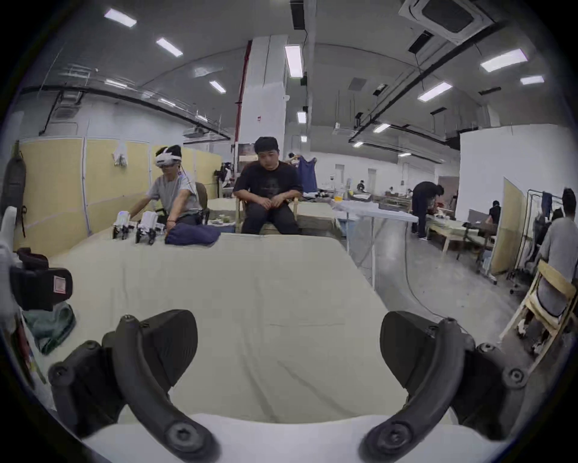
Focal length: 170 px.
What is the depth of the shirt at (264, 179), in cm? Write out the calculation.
Physical size ≈ 54.8 cm
Endpoints: (237, 179), (298, 180)
Size in pixels = √((298 − 237)² + (180 − 179)²) = 61 px
Depth = focal length × physical size ÷ size in pixels = 170 × 54.8 ÷ 61 = 152.7 cm
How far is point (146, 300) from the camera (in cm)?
38.6
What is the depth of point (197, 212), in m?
1.337
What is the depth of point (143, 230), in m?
0.803
